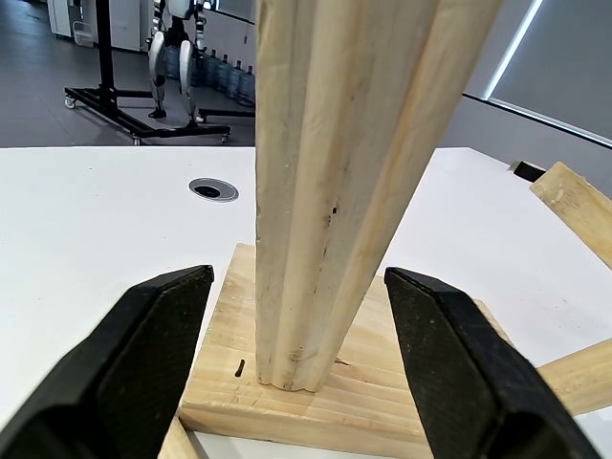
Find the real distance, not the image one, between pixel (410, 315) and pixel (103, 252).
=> 9.6 inches
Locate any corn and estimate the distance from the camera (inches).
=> corn not found
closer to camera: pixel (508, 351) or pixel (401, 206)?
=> pixel (508, 351)
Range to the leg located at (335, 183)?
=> 2.9 inches
